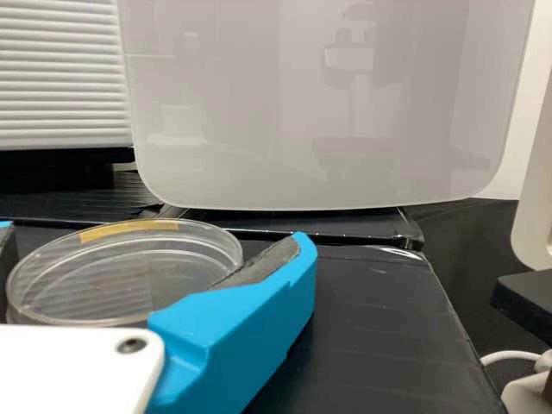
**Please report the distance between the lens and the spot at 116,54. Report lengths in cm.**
Around 29.7 cm.

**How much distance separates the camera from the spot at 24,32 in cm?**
Around 27.4 cm.

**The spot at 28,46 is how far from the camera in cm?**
Around 27.8 cm.

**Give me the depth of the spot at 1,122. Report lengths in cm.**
Around 28.9 cm.

